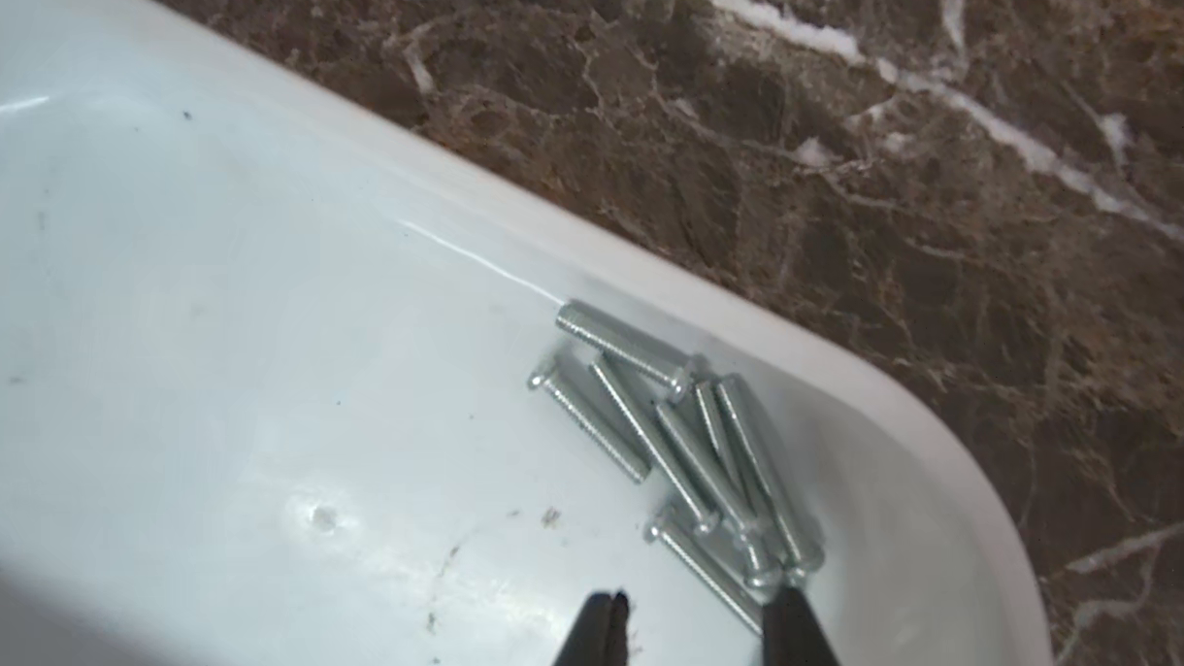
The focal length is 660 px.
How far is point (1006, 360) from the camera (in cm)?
15.3
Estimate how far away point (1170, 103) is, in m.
0.155
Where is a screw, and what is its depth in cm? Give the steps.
Location: (547, 381)
Edge pixels: (537, 367), (646, 476)
Apparent size = sqrt((646 - 537)^2 + (476 - 367)^2) = 154 px
Physical size ≈ 3.4 cm
Depth = focal length * physical size / apparent size = 660 * 3.4 / 154 = 14.6 cm
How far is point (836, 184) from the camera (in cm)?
15.3
